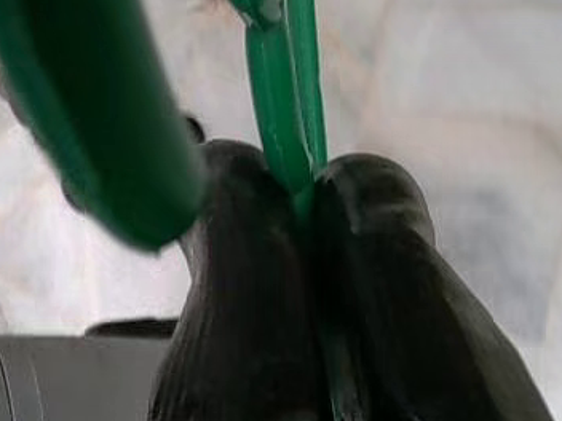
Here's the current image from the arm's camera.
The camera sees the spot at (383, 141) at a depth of 79 cm.
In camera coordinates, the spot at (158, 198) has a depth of 9 cm.
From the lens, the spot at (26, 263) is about 80 cm away.
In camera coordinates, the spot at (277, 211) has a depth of 9 cm.
